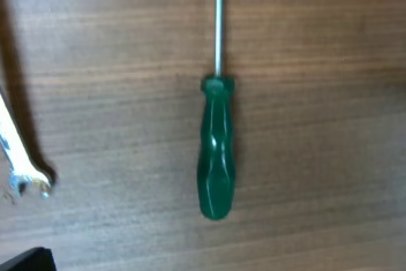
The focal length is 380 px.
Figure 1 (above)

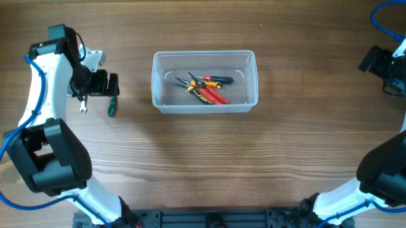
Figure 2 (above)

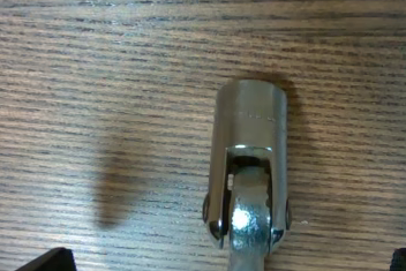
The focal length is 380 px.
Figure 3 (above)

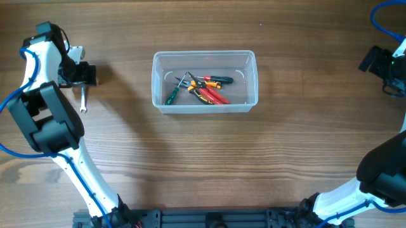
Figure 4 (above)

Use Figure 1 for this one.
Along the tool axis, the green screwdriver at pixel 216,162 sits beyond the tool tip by eight centimetres.
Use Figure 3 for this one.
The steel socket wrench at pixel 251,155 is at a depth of seven centimetres.
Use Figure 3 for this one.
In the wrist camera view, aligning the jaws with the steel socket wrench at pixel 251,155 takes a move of zero centimetres right and four centimetres up.
